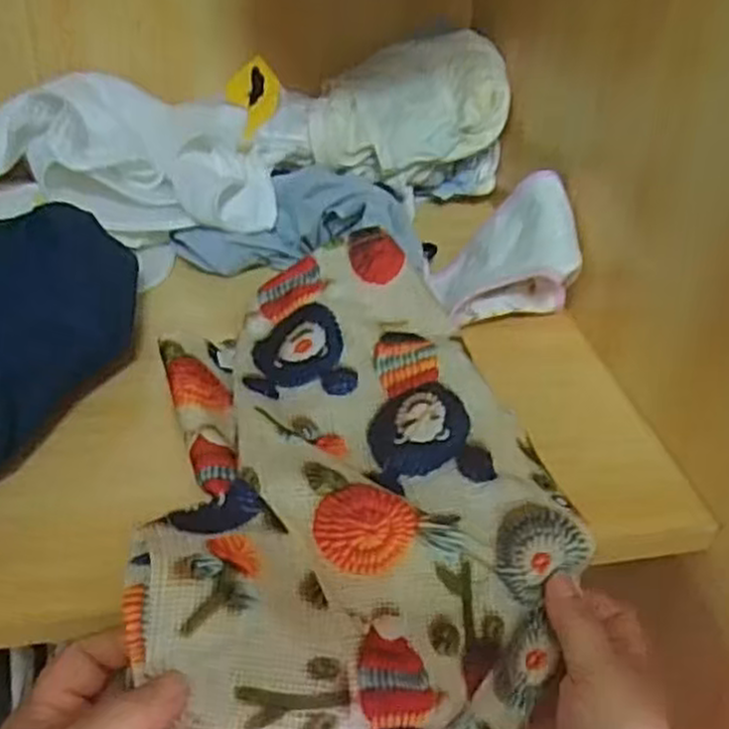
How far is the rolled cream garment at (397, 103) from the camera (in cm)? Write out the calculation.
Edges: (308, 132), (509, 82)
Real size ≈ 17.1 cm
Size in the image = √((509 − 308)² + (132 − 82)²) = 207 px
Focal length ≈ 780 px
Depth = focal length × real size ÷ size in the image = 780 × 17.1 ÷ 207 = 64.4 cm
